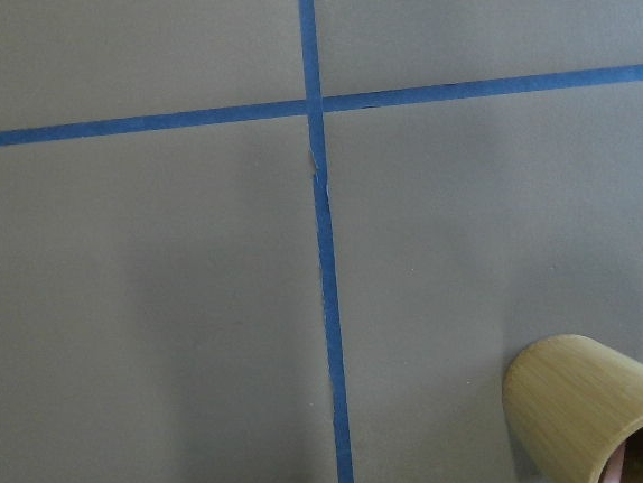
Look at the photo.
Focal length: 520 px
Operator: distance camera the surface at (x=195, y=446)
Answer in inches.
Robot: 14 in
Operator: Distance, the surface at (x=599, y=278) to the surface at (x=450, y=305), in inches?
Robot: 4 in
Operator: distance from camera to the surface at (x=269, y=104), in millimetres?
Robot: 340 mm
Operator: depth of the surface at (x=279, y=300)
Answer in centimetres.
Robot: 34 cm
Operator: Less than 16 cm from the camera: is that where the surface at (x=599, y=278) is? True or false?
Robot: false
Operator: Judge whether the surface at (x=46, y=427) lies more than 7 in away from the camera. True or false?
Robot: true
